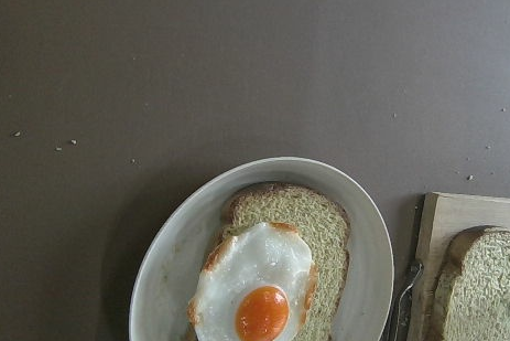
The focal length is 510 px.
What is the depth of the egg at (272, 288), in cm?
33.9
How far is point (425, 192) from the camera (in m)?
0.45
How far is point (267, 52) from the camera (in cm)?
35.6
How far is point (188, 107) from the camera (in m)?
0.33
